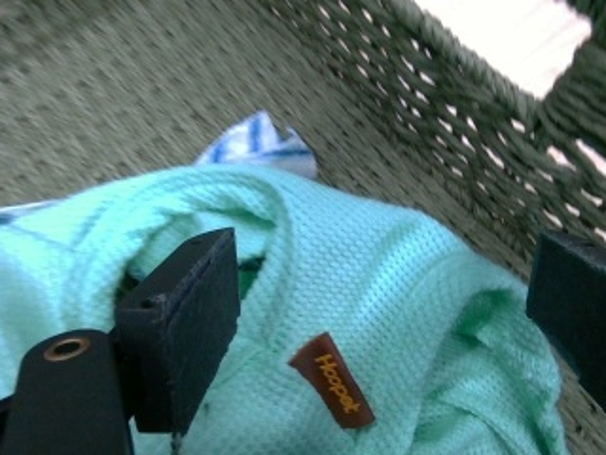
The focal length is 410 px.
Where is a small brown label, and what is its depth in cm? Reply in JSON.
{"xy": [319, 363], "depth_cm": 11.3}
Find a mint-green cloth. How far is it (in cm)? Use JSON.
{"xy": [372, 279], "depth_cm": 12.5}
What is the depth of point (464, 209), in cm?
17.6
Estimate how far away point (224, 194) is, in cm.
13.5
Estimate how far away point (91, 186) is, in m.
0.180
